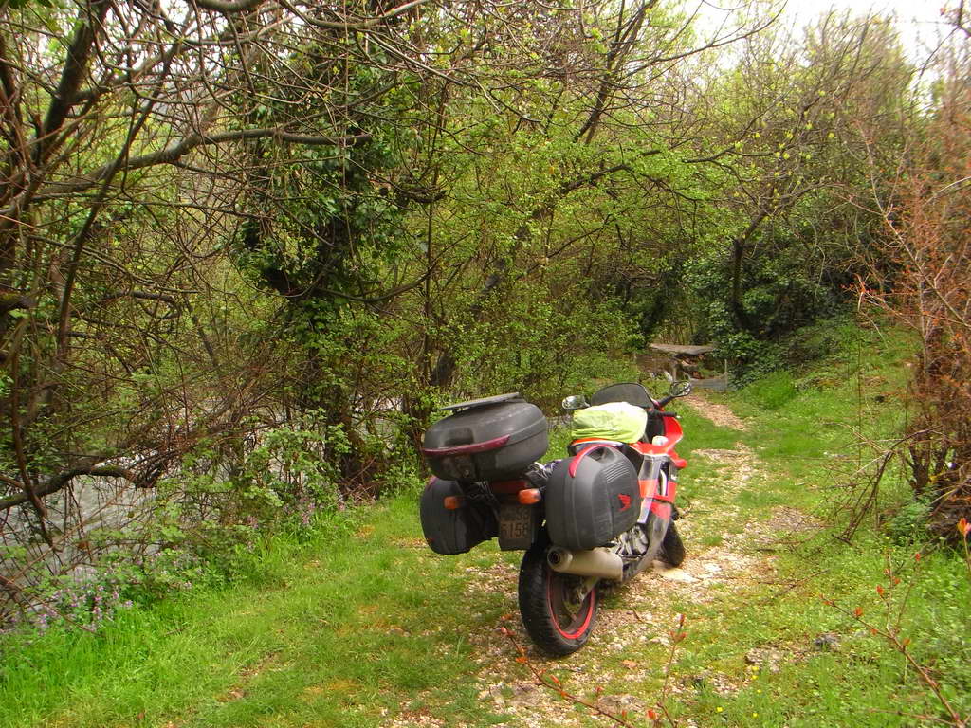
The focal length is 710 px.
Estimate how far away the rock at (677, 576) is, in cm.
511.3
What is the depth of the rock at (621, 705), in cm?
345.3
